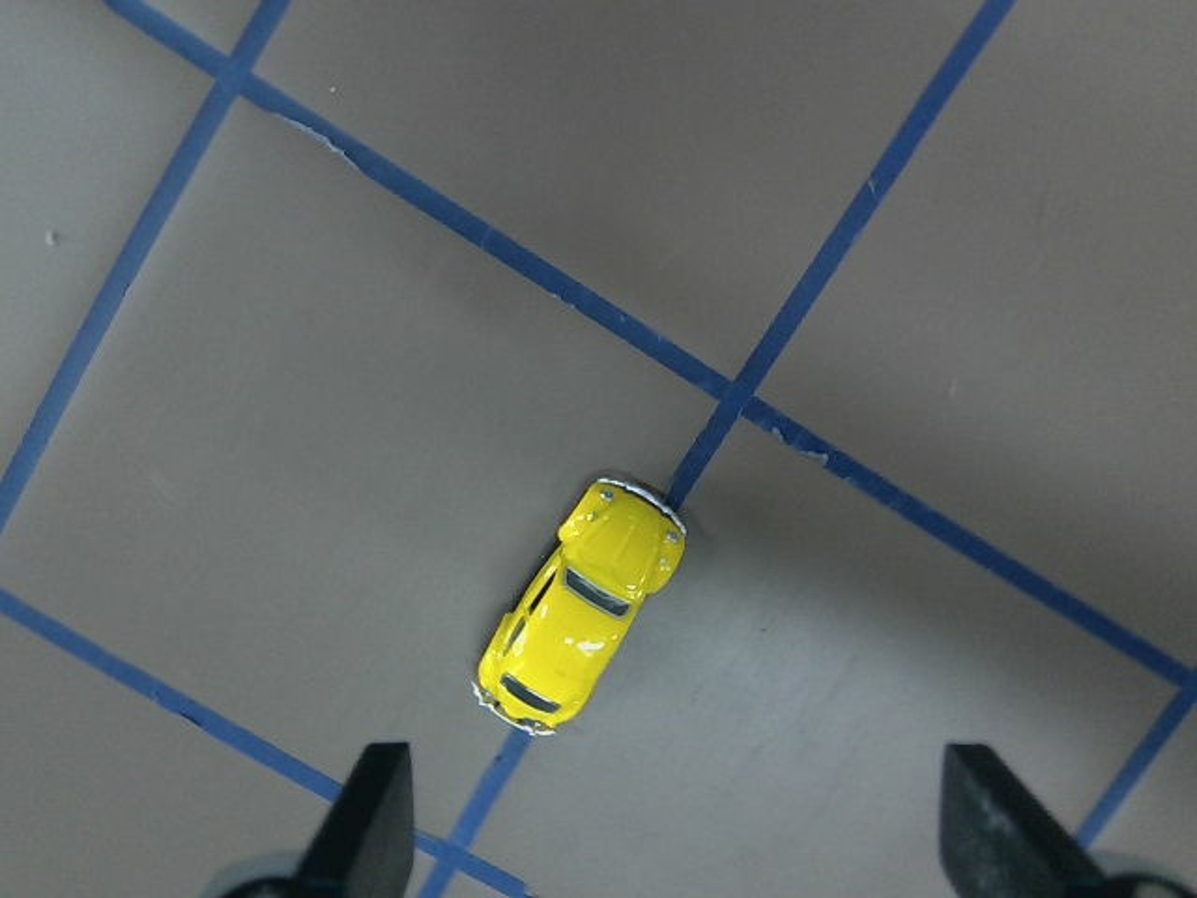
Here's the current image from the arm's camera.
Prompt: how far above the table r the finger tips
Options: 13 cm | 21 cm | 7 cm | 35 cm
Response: 21 cm

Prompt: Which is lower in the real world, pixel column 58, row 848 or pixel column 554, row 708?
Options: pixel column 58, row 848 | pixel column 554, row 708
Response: pixel column 58, row 848

